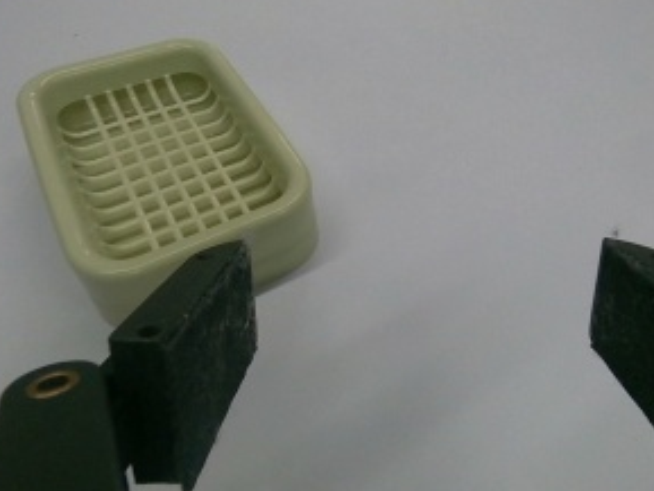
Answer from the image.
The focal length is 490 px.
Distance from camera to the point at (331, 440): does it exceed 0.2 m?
No
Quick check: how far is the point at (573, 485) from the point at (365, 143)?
Approximately 0.166 m
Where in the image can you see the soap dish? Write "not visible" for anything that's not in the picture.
(166, 179)
